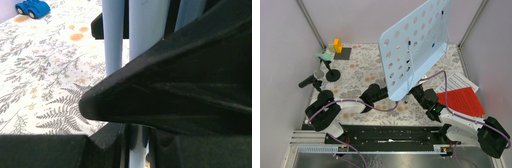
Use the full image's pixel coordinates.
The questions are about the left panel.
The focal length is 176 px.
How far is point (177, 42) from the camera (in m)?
0.059
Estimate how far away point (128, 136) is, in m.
0.104
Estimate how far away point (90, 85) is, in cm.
37.3
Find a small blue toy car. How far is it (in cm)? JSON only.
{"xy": [33, 7], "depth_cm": 51.4}
